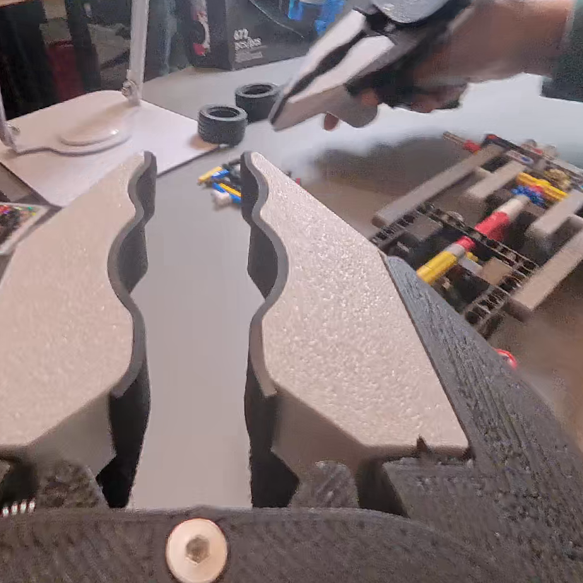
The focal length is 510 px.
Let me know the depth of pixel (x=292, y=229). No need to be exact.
10 cm.
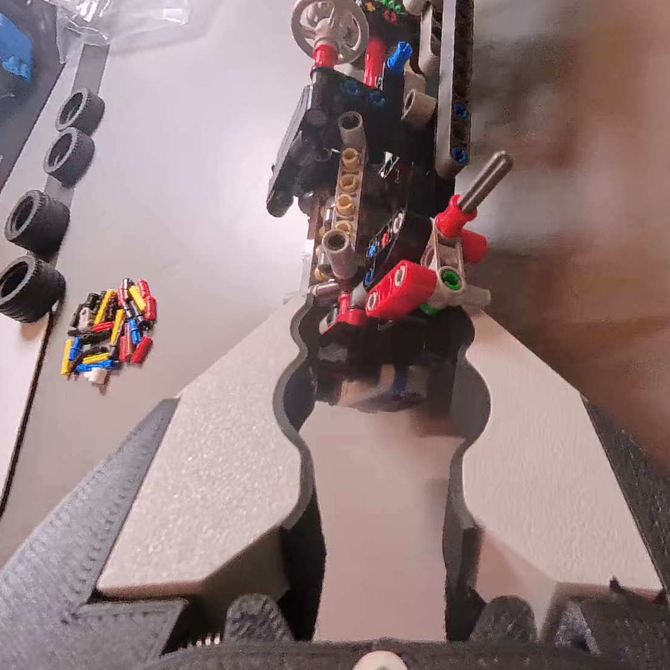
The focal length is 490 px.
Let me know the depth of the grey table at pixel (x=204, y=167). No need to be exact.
32 cm.
